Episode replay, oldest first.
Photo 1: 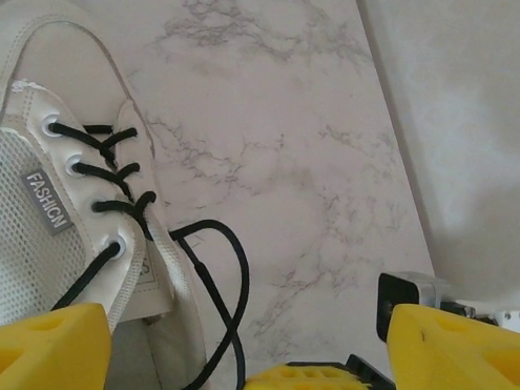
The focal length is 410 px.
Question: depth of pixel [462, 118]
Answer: 578 mm

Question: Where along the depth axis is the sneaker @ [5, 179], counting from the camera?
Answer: 154 mm

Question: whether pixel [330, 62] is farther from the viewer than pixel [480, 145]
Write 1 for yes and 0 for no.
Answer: 0

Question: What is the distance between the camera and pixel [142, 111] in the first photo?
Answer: 266 mm

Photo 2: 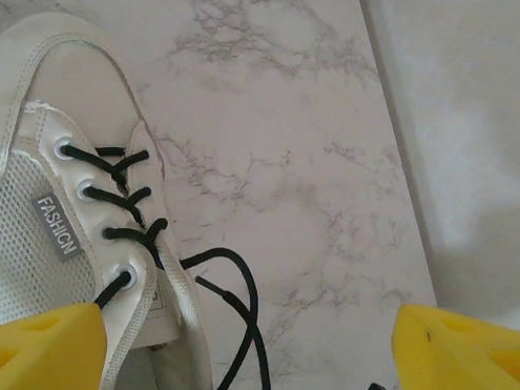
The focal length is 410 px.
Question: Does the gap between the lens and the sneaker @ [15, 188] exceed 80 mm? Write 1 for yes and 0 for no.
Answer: 1

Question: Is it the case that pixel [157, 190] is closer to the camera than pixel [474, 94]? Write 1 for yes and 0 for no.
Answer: 1

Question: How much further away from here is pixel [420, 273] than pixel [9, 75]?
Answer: 381 mm

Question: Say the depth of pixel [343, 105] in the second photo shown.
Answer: 483 mm

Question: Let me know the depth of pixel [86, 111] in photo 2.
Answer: 175 mm

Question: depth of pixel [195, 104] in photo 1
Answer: 303 mm

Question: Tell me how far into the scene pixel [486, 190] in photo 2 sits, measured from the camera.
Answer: 568 mm

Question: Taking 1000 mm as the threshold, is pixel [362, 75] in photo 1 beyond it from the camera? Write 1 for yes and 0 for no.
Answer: 0

